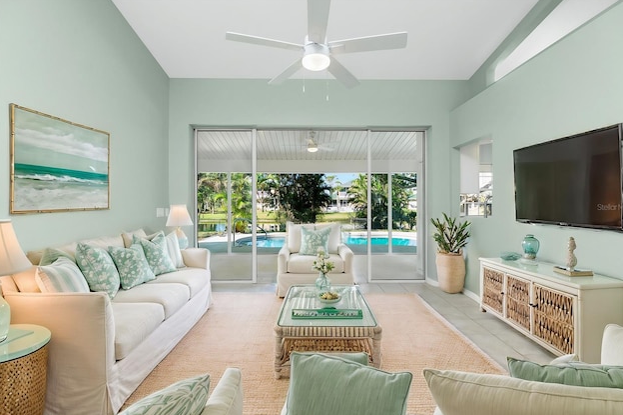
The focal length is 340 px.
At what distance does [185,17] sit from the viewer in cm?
402

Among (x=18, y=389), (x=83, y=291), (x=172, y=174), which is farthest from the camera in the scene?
(x=172, y=174)

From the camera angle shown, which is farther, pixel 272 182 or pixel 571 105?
pixel 272 182

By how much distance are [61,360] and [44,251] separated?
3.19ft

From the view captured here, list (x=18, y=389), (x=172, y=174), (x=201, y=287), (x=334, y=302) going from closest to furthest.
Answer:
(x=18, y=389) → (x=334, y=302) → (x=201, y=287) → (x=172, y=174)

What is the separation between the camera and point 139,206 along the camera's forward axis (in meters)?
4.41

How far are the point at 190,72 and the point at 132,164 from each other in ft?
6.07

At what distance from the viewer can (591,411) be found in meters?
0.76

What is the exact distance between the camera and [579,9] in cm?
306

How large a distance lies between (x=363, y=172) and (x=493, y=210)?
2.11 meters

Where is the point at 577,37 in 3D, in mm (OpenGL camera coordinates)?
(2295, 1464, -2888)

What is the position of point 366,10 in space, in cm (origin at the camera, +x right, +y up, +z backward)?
(63, 224, -382)

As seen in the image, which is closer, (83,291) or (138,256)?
(83,291)

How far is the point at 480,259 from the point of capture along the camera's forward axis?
3888 millimetres

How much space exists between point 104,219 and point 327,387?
349cm

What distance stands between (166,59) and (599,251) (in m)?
5.51

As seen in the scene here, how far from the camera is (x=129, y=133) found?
4.15 meters

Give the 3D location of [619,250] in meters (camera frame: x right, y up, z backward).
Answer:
(2.36, -0.33, -2.57)

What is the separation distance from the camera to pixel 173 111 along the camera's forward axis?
5.34 meters

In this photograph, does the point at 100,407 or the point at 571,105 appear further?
the point at 571,105

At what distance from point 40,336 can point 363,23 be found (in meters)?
4.23

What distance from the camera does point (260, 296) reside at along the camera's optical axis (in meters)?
4.64

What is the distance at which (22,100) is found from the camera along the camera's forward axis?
2.55 m
